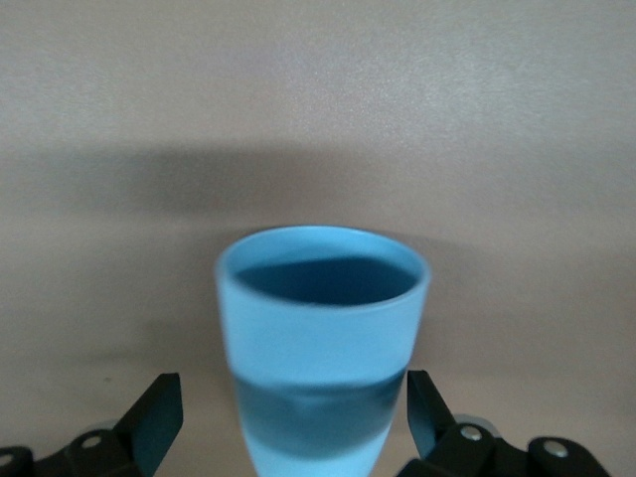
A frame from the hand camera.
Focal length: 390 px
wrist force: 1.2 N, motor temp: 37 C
Give me the range from the camera to pixel 94,278. Reply in plain English. 7.1 inches, roughly.
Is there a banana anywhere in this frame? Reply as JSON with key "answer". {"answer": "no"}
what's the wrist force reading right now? 1.2 N
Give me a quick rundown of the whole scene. A light blue cup sits between two black gripper fingers, in front of a plain greyish-beige surface. Soft shadows fall across the surface and the lower part of the cup. Nothing else is in view.
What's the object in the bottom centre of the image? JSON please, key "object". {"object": "blue cup"}
